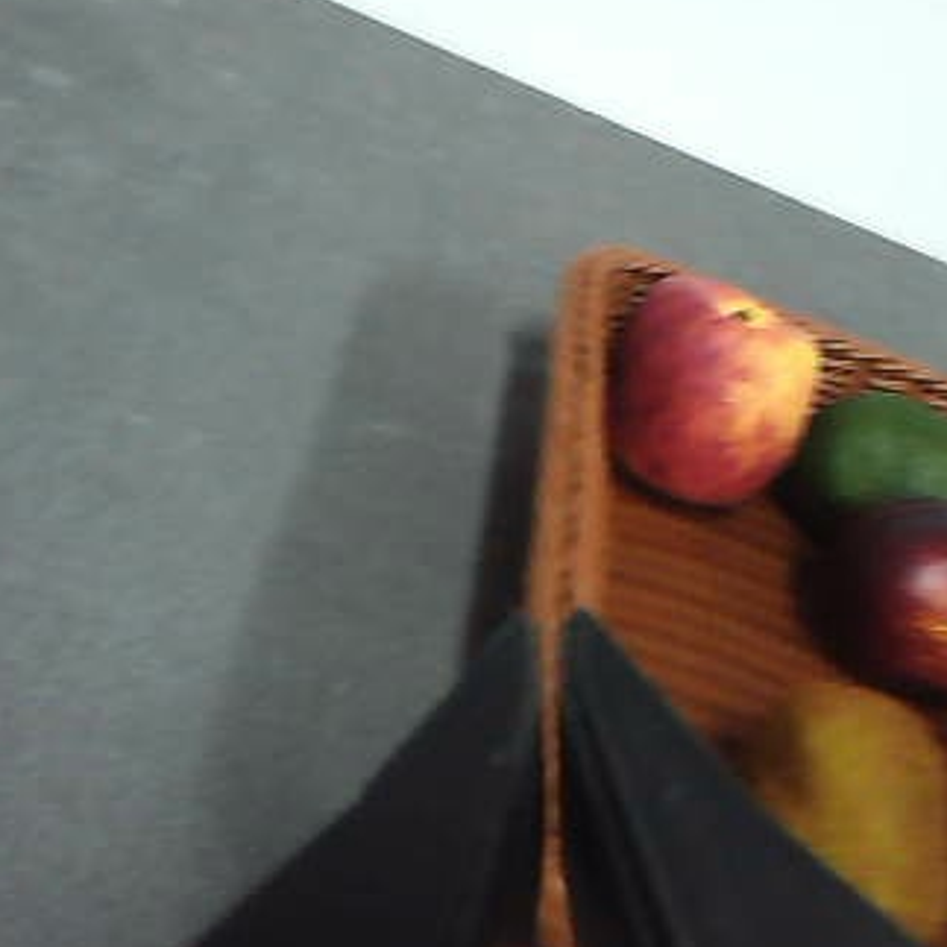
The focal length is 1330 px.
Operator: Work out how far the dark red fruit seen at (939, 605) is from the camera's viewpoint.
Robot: Approximately 39.4 centimeters.
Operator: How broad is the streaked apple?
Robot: Approximately 6.8 centimeters.
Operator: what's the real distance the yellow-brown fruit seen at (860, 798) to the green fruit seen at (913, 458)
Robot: Approximately 16.6 centimeters.
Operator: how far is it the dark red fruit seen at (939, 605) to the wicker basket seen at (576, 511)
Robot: Approximately 12.2 centimeters.
